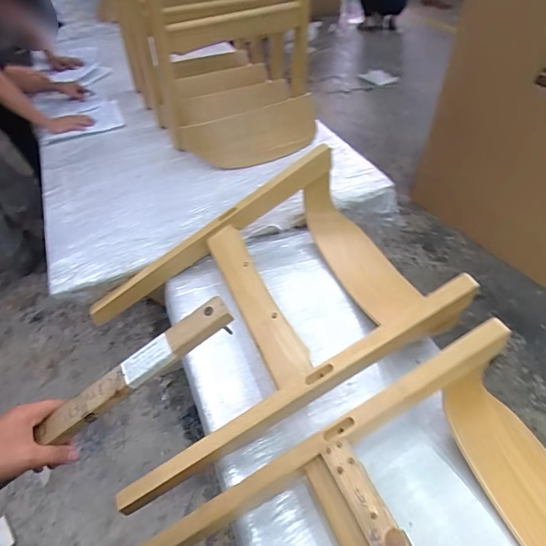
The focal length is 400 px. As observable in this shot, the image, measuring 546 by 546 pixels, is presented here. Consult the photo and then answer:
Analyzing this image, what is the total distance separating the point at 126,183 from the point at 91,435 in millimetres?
949

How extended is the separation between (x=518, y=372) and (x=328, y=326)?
111.0 centimetres

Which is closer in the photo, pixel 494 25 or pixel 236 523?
pixel 236 523

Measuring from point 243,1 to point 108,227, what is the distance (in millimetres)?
790

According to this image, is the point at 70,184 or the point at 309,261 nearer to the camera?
the point at 309,261

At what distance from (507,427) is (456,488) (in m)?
0.141

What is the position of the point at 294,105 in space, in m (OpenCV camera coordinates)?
(0.072, -0.547, 1.296)

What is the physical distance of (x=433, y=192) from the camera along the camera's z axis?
2.079m

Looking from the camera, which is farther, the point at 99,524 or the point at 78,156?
the point at 78,156

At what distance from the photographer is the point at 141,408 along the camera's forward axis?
1.567 metres

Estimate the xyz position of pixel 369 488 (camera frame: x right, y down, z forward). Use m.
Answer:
(0.134, 0.299, 0.549)

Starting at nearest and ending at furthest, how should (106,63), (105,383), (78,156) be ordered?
1. (105,383)
2. (78,156)
3. (106,63)

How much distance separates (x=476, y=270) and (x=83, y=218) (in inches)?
68.38

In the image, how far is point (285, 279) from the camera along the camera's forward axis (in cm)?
98.7

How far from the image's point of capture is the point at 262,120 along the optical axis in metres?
1.227

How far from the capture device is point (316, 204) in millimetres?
1086

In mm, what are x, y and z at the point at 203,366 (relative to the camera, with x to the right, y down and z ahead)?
(-149, 199, 847)

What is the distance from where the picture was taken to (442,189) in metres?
2.057

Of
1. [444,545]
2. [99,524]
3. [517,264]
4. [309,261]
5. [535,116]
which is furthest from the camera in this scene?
[517,264]

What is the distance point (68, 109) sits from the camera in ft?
6.161

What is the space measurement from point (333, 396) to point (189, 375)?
1.005ft

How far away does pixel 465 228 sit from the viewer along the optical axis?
6.844 ft

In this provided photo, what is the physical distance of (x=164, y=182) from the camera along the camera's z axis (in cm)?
127.6
